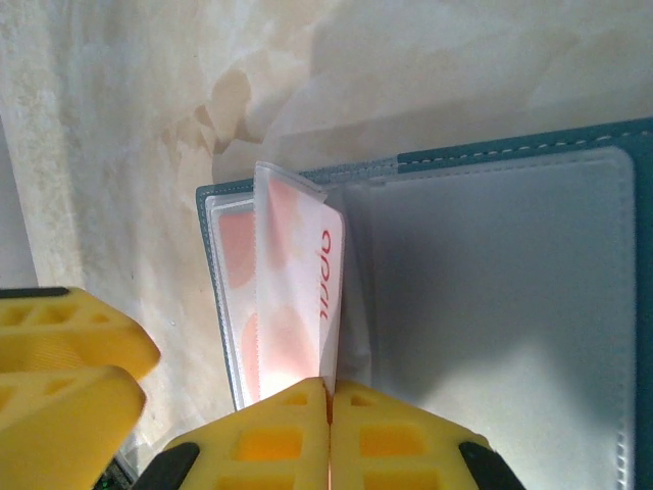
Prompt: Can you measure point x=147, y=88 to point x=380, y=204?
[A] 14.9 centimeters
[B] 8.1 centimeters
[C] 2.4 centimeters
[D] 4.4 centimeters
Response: A

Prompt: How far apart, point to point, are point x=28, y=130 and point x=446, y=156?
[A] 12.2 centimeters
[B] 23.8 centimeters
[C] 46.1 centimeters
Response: C

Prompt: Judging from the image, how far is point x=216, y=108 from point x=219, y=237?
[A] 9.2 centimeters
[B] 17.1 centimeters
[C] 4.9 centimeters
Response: C

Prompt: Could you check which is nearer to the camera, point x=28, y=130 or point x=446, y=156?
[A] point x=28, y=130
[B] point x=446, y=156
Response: B

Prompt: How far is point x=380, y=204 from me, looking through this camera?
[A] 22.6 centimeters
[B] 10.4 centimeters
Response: B

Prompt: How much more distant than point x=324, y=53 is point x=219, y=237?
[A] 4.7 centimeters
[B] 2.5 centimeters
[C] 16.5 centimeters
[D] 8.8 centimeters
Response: A

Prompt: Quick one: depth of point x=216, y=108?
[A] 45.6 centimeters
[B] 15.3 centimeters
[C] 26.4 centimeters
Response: B

